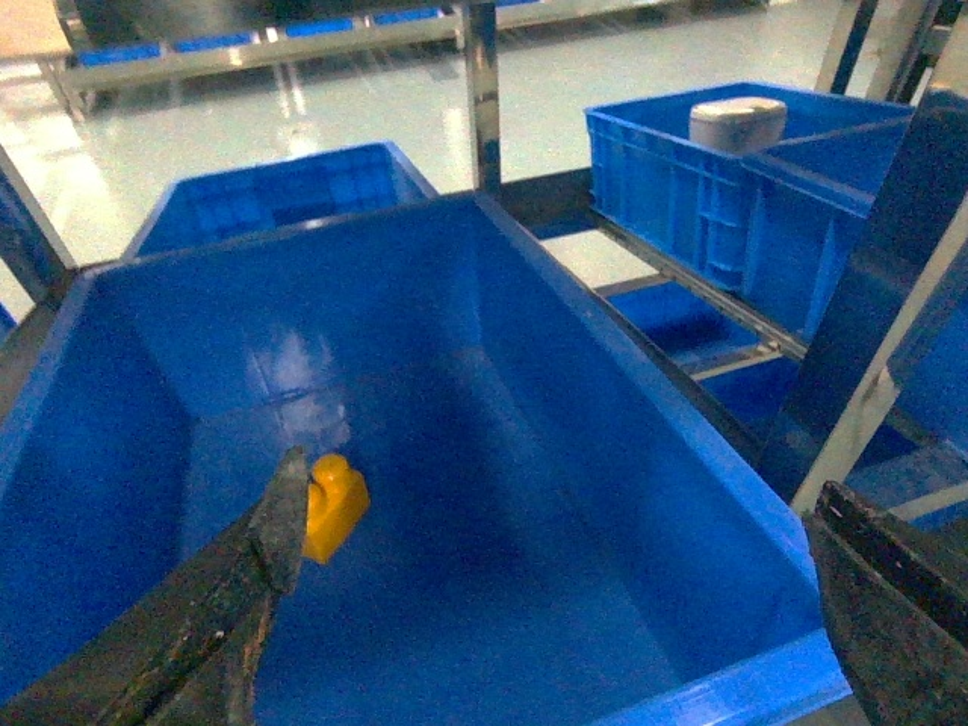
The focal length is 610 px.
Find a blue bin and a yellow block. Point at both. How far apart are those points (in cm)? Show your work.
Blue bin: at (203, 210), depth ≈ 91.9 cm
Yellow block: at (338, 487), depth ≈ 46.3 cm
Gap across the image ≈ 46.5 cm
Depth gap = 91.9 - 46.3 = 45.6 cm
Distance = √(gap across the image² + depth gap²) = √(46.5² + 45.6²) = 65.1 cm
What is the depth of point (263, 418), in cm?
60.7
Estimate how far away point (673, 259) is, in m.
0.860
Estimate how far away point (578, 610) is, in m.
0.419
